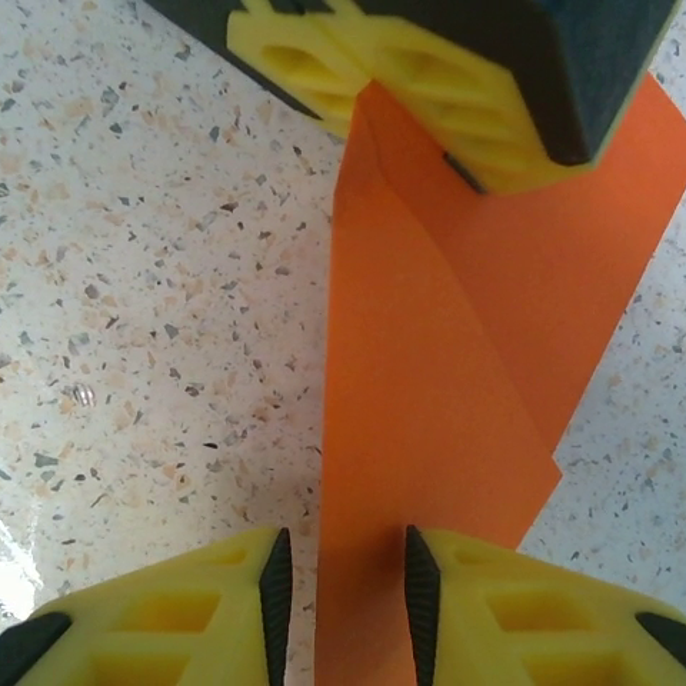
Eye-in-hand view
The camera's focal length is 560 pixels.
What's the planar correction from the current tool axis to the orange paper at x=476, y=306 (m)?
right 0.027, then up 0.027
if the hand moves 0.02 m straight ahead, does it still fall short of the orange paper
True or false?
true
